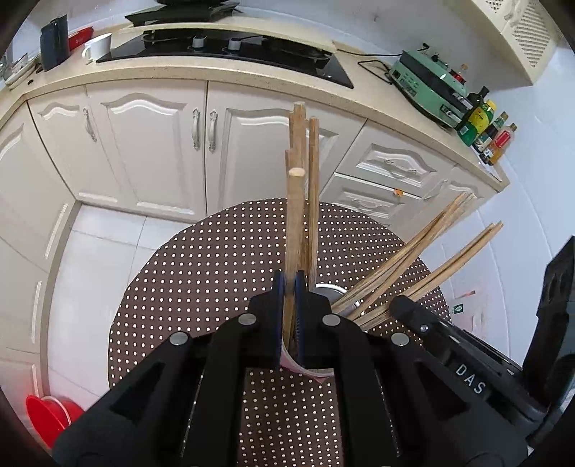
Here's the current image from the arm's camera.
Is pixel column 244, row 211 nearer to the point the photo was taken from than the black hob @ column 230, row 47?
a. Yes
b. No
a

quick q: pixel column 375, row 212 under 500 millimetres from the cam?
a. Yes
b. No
b

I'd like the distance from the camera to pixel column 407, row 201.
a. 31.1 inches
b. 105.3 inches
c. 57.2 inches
a

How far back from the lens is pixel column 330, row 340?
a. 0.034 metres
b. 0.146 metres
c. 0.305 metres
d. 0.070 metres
d

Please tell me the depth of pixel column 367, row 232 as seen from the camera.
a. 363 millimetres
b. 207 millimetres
a

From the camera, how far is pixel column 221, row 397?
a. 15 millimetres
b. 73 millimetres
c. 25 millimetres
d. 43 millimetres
d

